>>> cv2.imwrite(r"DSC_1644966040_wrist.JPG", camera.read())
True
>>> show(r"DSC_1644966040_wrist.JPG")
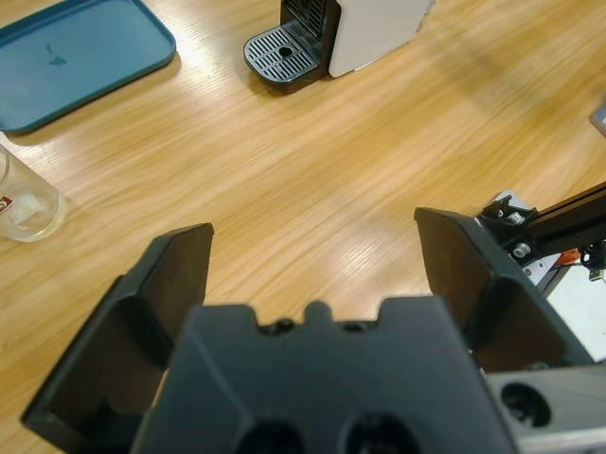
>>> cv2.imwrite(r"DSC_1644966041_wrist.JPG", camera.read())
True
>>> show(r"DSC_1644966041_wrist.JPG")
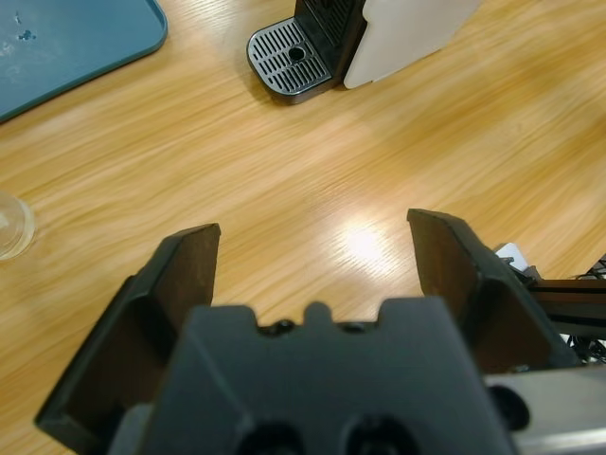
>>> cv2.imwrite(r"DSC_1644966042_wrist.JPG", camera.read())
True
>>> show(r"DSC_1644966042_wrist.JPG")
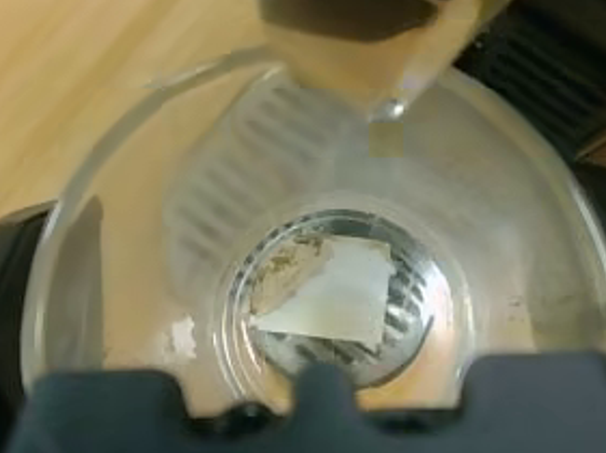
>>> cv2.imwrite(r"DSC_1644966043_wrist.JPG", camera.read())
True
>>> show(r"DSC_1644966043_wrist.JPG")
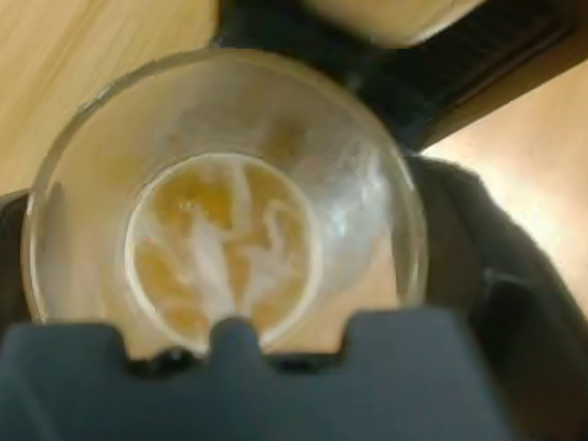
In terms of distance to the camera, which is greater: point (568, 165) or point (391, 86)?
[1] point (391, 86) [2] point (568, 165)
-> [2]
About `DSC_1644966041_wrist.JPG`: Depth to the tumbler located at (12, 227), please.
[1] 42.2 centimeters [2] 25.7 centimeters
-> [2]
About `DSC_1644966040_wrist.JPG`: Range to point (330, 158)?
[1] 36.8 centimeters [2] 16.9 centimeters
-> [1]
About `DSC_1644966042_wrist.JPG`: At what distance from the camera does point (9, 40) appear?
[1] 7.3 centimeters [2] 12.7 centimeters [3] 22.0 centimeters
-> [3]
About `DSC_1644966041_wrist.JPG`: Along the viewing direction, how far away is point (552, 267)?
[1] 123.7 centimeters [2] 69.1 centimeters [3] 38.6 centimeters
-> [3]
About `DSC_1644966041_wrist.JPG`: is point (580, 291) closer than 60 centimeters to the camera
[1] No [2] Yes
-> [2]
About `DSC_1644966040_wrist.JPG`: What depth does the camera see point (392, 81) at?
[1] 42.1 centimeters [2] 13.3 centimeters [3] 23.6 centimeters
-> [1]
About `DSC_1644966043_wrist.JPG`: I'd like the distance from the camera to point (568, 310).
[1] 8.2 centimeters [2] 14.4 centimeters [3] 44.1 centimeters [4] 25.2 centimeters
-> [1]
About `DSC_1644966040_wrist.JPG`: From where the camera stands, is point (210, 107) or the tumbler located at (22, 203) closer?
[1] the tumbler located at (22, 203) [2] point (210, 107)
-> [1]
